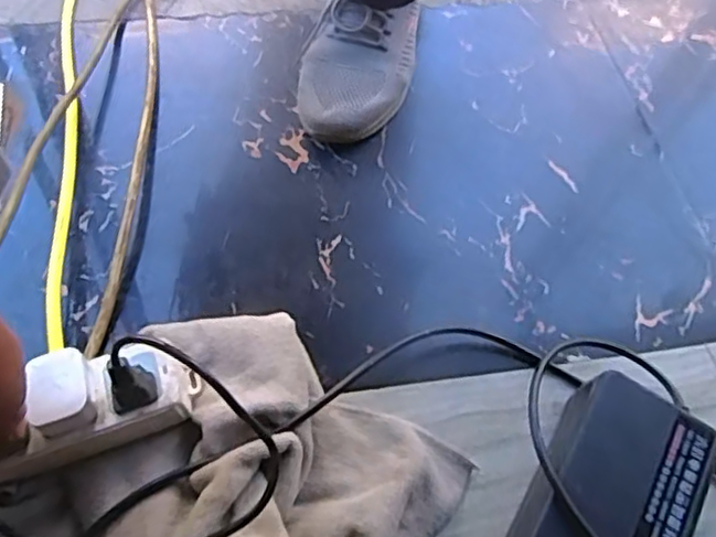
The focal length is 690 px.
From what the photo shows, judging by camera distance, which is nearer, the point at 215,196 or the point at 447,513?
the point at 447,513

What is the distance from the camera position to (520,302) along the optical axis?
1.796 feet

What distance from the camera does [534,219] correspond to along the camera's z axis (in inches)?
22.87

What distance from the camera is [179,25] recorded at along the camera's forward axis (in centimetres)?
64.9

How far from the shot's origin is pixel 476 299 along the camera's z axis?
545 millimetres

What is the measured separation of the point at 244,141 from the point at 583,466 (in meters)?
0.359

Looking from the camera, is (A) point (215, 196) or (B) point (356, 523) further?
(A) point (215, 196)

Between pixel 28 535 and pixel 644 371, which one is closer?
pixel 28 535

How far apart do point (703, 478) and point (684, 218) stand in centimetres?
24.4

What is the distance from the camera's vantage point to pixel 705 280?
57.2 cm

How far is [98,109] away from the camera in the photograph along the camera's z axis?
614mm

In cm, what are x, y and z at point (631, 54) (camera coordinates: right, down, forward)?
(26.9, -21.5, 68.8)

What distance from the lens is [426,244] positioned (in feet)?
1.840

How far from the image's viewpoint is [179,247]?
0.532m

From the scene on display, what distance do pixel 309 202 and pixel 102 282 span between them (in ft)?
0.576

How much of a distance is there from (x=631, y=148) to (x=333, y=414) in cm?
37.2

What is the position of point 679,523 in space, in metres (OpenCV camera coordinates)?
(0.184, 0.145, 0.428)

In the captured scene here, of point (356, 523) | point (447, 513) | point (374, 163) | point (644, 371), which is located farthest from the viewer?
point (374, 163)

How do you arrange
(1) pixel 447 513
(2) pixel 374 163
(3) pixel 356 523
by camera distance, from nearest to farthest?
1. (3) pixel 356 523
2. (1) pixel 447 513
3. (2) pixel 374 163

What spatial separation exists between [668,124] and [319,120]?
329 millimetres

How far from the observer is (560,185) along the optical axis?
1.981 ft

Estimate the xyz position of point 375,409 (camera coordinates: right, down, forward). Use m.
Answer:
(0.011, 0.097, 0.500)

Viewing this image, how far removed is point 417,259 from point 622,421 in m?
0.185
